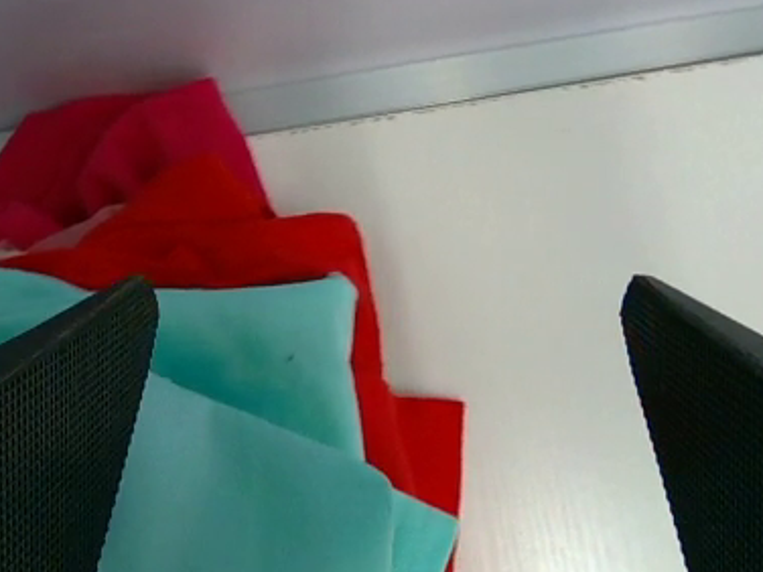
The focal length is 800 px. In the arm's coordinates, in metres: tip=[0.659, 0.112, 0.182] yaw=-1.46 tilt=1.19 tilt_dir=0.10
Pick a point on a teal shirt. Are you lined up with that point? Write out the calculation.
Teal shirt: pixel (266, 562)
Spot straight below the gripper: (385, 373)
Offset right in the image ≈ -0.026 m
Offset up in the image ≈ -0.050 m
Image right, in the arm's axes = (cos(yaw), sin(yaw)) = (cos(-1.46), sin(-1.46)) = (0.111, -0.994)
Image up, in the arm's axes = (-sin(yaw), cos(yaw)) = (0.994, 0.111)
Move = offset right × image right + offset up × image up = -0.026 × (0.111, -0.994) + (-0.050) × (0.994, 0.111) = (-0.053, 0.020) m
Goal = tip + move = (0.659, 0.112) + (-0.053, 0.020) = (0.606, 0.132) m
Length of the move = √((-0.053)² + 0.020²) = 0.057 m
Lined up (within 0.02 m)? 0.057 ≥ 0.02, so no
